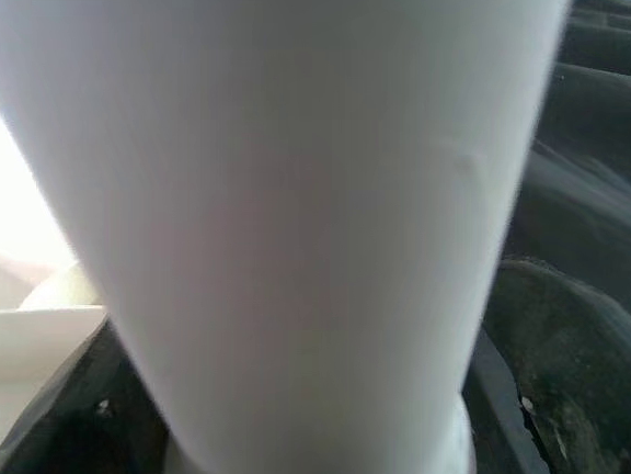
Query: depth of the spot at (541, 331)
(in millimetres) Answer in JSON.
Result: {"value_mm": 69}
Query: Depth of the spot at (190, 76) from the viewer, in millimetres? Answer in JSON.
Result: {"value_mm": 43}
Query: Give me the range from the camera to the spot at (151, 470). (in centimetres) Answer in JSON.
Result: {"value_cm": 6.4}
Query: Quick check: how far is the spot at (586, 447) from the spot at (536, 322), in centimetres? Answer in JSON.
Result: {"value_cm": 1.8}
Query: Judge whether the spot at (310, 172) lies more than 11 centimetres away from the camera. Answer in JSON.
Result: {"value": false}
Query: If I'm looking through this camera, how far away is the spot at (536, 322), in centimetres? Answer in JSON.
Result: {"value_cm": 7.0}
